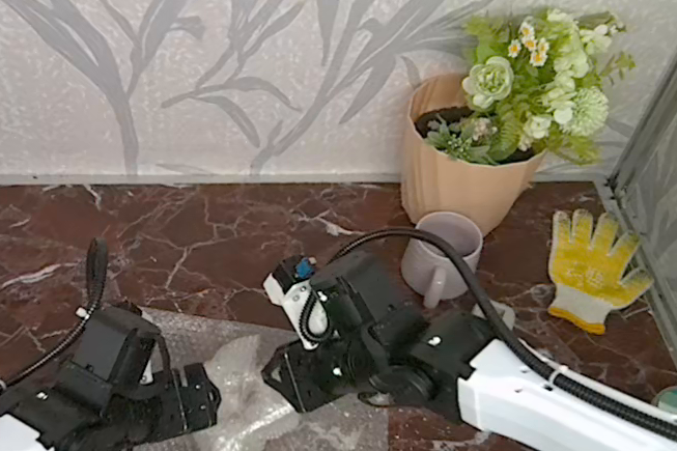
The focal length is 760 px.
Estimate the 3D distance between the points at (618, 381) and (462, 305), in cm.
21.8
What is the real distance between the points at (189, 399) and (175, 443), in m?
0.045
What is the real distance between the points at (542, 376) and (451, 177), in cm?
52.2
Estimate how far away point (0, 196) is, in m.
1.222
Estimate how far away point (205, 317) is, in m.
1.051
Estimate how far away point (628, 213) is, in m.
1.252
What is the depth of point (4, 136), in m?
1.210
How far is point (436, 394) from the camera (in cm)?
60.0
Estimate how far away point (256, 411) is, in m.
0.874
